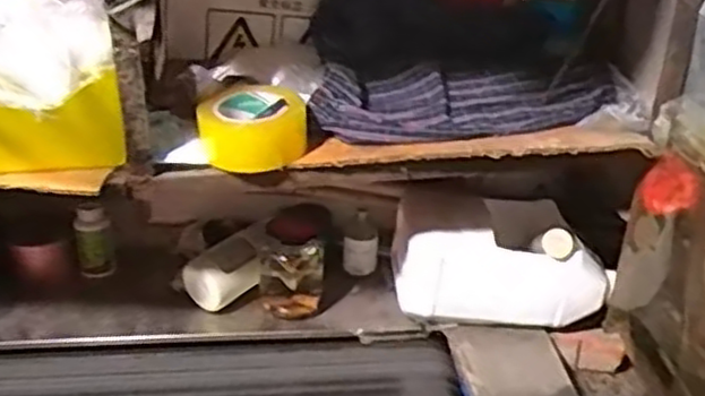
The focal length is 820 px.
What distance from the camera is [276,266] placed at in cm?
106.0

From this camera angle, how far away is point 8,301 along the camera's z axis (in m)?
1.070

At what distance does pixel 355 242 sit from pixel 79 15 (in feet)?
1.687

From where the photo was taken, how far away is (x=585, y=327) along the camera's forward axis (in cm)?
107.5

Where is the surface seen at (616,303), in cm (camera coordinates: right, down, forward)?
(34.3, 13.8, 106.9)

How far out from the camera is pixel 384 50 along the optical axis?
1054mm

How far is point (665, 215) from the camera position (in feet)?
3.155

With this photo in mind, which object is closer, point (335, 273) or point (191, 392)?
point (191, 392)

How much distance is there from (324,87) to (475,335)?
379 mm

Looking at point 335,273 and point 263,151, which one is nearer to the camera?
point 263,151

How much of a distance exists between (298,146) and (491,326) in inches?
14.58

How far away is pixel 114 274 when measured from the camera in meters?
1.110

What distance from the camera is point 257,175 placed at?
89.6 centimetres

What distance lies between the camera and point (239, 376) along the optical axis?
3.257 feet

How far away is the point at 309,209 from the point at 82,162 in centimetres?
39.3

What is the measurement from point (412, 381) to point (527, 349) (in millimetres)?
172

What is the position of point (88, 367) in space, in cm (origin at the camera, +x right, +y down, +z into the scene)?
(-32.1, 20.6, 99.4)

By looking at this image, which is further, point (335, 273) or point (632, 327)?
point (335, 273)

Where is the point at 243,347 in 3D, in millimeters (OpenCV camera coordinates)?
(-137, 190, 1035)

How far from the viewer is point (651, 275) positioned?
1036 millimetres

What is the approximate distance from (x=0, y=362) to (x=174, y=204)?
29.6cm

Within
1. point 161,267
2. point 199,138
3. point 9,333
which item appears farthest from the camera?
point 161,267

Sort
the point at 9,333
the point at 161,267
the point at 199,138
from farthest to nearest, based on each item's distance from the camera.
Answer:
the point at 161,267 > the point at 9,333 > the point at 199,138
